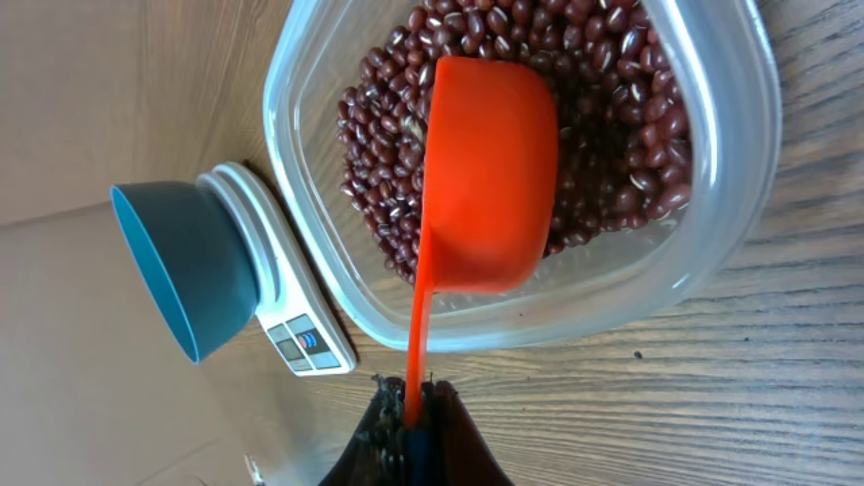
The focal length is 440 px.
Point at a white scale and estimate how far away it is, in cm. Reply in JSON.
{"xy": [294, 315], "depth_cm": 39.3}
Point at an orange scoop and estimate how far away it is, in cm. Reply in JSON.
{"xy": [493, 122], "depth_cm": 10.3}
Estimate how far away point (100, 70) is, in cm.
56.0
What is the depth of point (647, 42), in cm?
10.6
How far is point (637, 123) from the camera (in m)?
0.115
